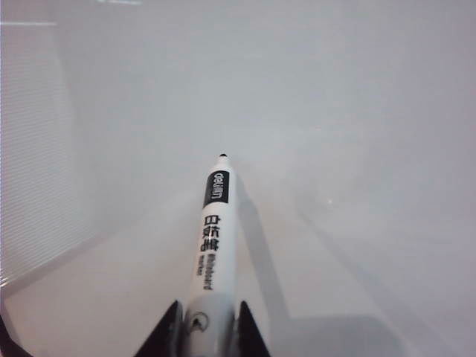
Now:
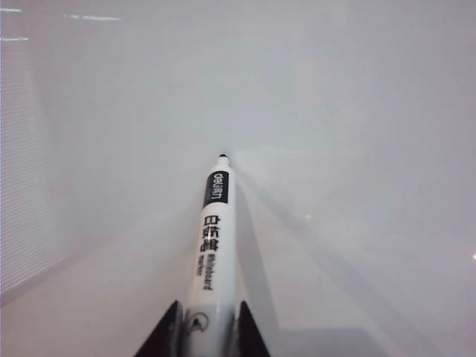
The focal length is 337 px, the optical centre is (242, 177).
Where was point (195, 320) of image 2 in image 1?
on the gripper
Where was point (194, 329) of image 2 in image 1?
on the gripper
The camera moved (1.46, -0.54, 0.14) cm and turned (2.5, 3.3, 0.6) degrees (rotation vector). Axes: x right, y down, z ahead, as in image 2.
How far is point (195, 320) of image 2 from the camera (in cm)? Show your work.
Match in image 1: it moves with the camera, so can't triangulate
Estimated depth ≈ 9.2 cm
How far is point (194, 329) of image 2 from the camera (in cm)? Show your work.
Match in image 1: it moves with the camera, so can't triangulate
Estimated depth ≈ 8.9 cm
